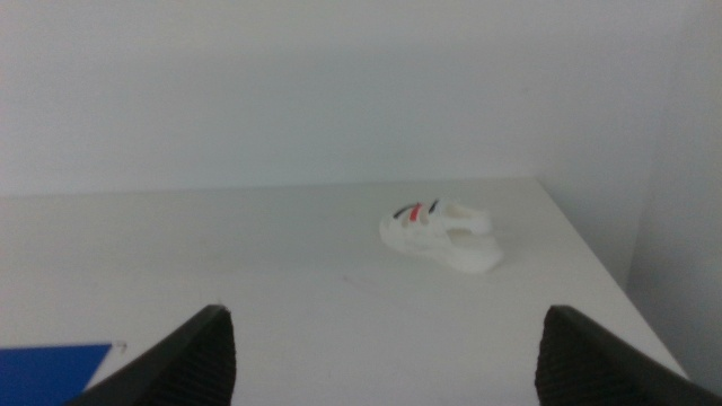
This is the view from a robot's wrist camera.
Prompt: Is the separation between the surface at (123, 178) and the camera under 300 mm? Return JSON.
Response: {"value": false}

Prompt: What's the depth to the surface at (248, 382), in mm? A rough figure will do. Return JSON.
Response: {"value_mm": 349}

Prompt: hey which is further back, the surface at (275, 158) or the surface at (38, 279)
Return JSON.
Response: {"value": "surface at (275, 158)"}

Prompt: Who is nearer to the camera, the surface at (516, 222) or the surface at (351, 114)? Return JSON.
Response: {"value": "surface at (516, 222)"}

Prompt: Give me the depth of the surface at (152, 52). Use mm. A rough figure will do. Return JSON.
Response: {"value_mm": 587}

